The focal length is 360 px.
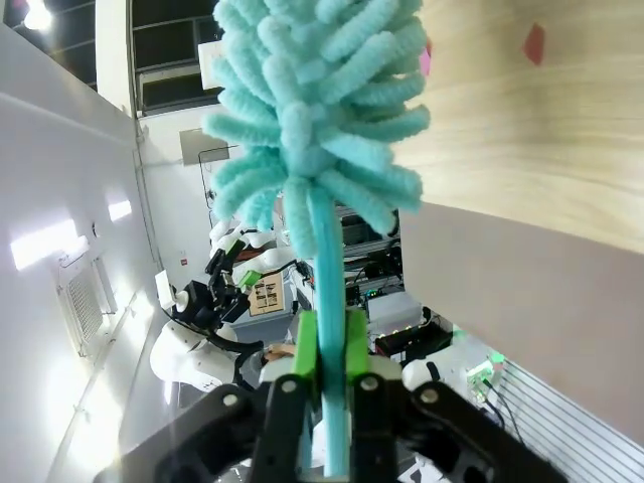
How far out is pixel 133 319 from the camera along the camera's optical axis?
406.4cm

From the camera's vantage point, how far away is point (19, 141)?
2191 mm

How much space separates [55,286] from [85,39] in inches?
145.00

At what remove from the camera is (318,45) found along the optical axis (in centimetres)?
9.5

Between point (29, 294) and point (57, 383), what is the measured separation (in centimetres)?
75.7

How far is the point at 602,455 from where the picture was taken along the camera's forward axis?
0.541 meters

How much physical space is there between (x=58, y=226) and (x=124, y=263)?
1460 millimetres

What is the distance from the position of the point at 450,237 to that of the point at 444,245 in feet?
0.107

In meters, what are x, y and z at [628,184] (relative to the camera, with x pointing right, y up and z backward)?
(0.133, 0.028, -0.116)

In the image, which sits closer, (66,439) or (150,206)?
(66,439)

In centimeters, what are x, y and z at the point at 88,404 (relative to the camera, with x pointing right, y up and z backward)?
(-210.2, -139.6, -257.7)

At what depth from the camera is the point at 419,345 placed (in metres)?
2.395

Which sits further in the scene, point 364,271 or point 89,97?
point 89,97

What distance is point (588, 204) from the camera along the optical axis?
5.54 inches

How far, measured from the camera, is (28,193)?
7.609 ft

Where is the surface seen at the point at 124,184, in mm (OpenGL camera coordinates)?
(-2792, 904, -4565)

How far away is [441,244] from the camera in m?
0.855

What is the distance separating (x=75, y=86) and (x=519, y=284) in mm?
4595

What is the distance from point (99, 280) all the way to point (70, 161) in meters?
1.319

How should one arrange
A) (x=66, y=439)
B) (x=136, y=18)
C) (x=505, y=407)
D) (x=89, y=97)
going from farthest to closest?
(x=136, y=18)
(x=89, y=97)
(x=66, y=439)
(x=505, y=407)

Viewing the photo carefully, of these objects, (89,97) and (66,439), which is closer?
(66,439)

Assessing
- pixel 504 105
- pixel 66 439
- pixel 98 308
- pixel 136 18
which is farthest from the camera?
pixel 136 18

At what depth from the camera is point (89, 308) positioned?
3105 millimetres
